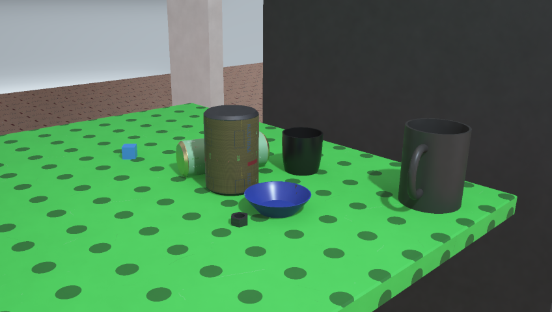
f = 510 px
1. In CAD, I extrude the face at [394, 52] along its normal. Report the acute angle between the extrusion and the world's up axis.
~90 deg.
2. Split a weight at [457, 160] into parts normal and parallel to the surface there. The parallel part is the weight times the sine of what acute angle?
~90 deg.
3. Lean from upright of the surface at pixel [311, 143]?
~0 deg.
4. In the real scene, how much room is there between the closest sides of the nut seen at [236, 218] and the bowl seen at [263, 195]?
~0.5in.
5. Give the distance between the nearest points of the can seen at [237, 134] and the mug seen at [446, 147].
~7.5in.
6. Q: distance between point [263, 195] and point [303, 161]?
~4.4in.
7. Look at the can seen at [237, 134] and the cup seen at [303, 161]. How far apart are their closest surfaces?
~2.2in.
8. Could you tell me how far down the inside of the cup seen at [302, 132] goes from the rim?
~2.3in.
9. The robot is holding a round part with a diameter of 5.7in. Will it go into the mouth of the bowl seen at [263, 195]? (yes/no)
No.
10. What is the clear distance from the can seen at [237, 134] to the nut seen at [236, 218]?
~2.7in.
